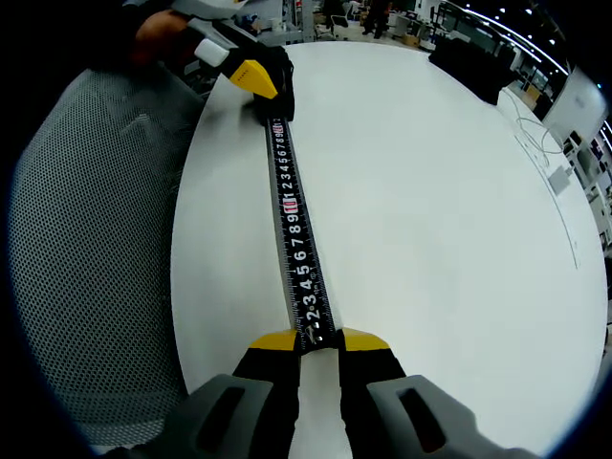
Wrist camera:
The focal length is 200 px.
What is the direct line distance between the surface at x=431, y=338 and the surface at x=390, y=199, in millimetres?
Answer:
~122 millimetres
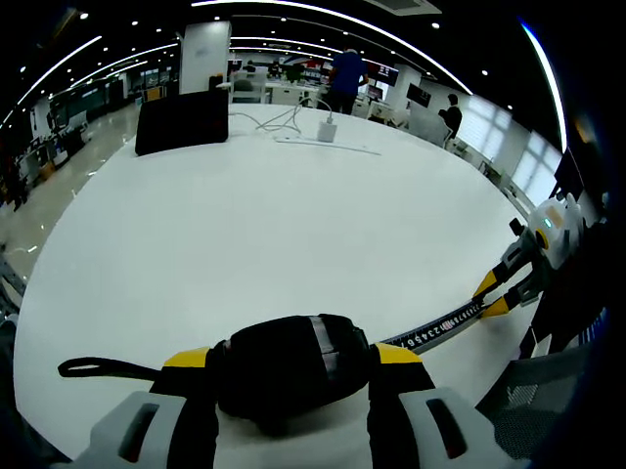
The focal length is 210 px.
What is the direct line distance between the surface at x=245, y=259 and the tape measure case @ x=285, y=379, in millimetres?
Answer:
~149 millimetres
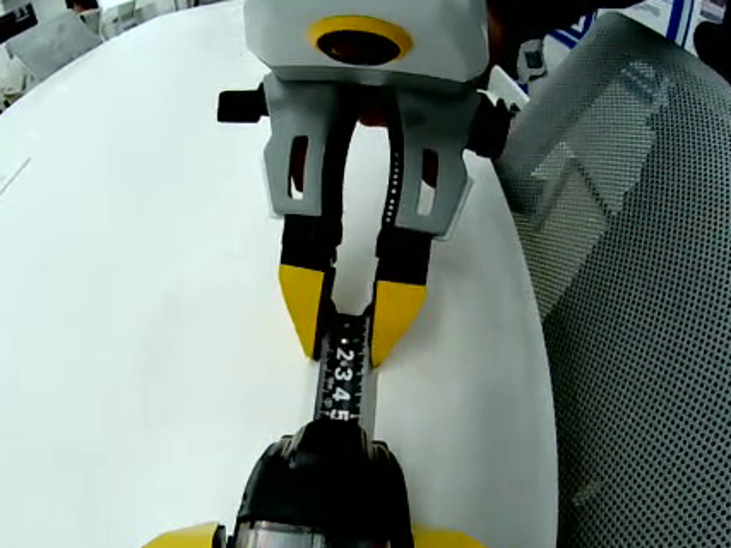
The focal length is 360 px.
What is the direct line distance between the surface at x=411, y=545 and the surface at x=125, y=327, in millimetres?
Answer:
~195 millimetres
